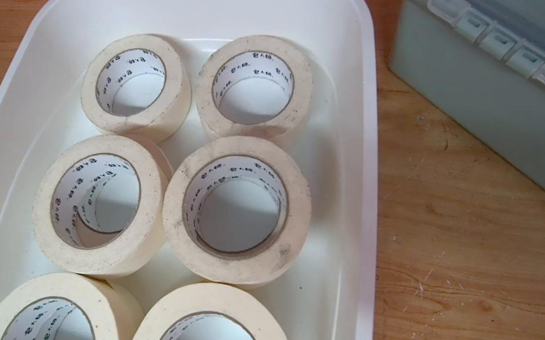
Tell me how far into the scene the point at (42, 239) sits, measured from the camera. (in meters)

0.244 metres

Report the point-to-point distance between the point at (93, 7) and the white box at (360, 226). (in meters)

0.360 metres

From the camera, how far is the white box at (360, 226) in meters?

0.231 metres

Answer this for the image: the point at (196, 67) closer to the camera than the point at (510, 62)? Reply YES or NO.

NO

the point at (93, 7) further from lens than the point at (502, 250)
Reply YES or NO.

YES

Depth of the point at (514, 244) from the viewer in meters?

0.322 metres

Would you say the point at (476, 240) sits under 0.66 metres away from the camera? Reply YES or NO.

YES

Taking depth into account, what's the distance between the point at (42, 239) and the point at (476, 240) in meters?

0.372 metres

